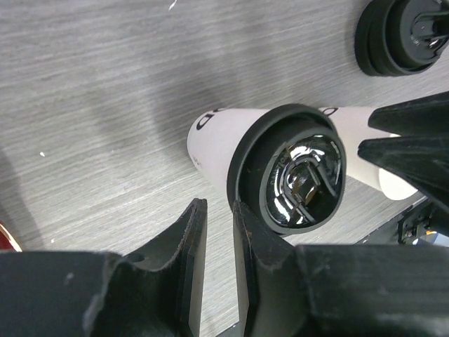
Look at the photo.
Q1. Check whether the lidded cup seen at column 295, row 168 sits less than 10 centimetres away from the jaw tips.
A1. yep

